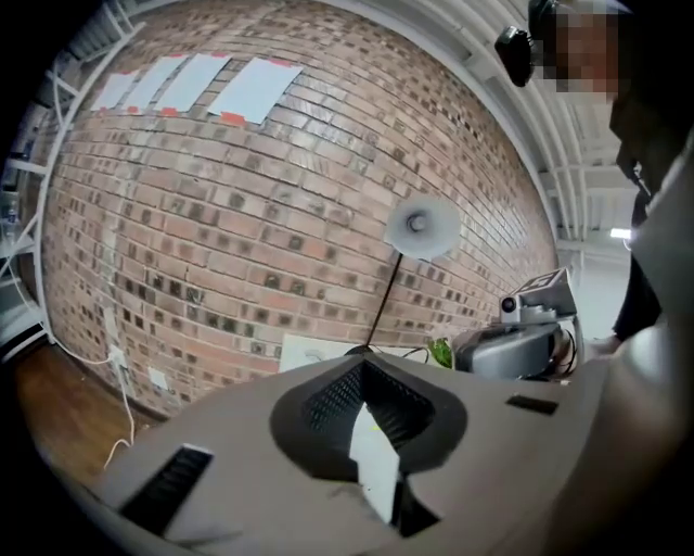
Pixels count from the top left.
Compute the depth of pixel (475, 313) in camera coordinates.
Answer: About 81.4 centimeters.
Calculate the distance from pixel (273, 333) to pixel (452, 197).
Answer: About 85.0 centimeters.
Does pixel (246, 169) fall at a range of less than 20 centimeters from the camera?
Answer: No.
